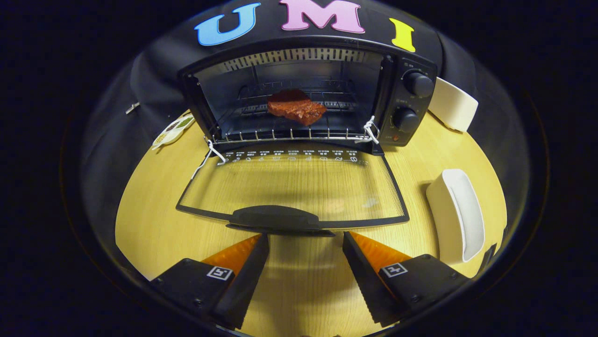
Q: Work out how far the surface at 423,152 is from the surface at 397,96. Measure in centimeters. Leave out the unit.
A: 16.4
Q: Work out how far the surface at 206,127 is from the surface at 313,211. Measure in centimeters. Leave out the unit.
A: 20.5
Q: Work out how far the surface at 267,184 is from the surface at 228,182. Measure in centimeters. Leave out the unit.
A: 6.5
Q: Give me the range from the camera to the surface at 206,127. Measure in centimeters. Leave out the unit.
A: 18.8
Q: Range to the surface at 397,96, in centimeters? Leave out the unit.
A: 13.0
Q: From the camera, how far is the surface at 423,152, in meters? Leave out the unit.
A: 0.225
